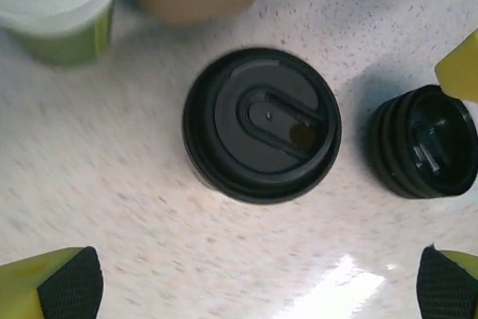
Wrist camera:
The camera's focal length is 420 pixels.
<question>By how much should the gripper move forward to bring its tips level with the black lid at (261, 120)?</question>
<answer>The black lid at (261, 120) is 5.0 in ahead.</answer>
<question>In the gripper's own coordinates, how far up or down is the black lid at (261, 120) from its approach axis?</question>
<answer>Move the gripper 1.1 in down.</answer>
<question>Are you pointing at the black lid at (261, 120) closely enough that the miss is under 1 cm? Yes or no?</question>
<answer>No</answer>
